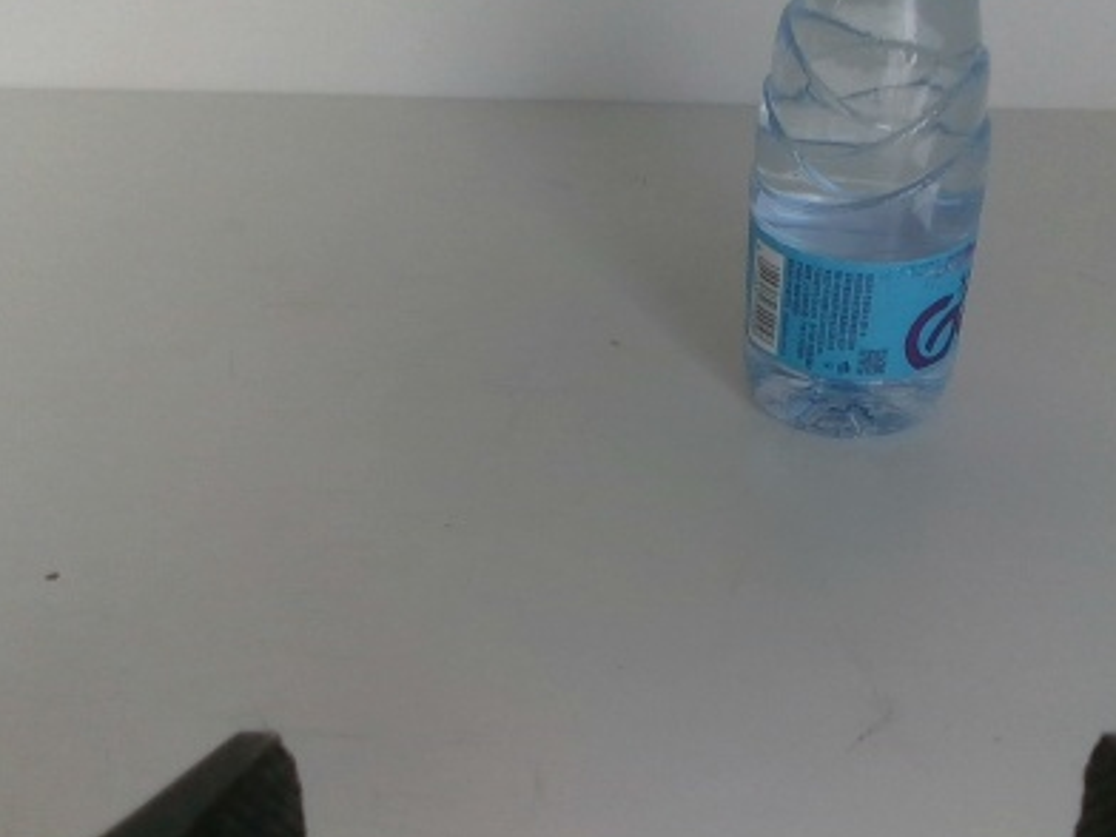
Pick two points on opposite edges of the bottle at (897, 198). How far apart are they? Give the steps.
Real size ~ 6.3 cm
Endpoints: (752, 183), (981, 208)
Apparent size = sqrt((981 - 752)**2 + (208 - 183)**2) = 230 px
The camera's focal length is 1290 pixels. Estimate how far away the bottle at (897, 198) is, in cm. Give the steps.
Distance from the camera = focal length * real size / apparent size = 1290 * 6.3 / 230 = 35.3 cm
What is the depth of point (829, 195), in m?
0.34
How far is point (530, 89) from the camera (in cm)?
61.3
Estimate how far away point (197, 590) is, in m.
0.34
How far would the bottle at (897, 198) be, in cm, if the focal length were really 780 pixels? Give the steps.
Distance from the camera = focal length * real size / apparent size = 780 * 6.3 / 230 = 21.4 cm
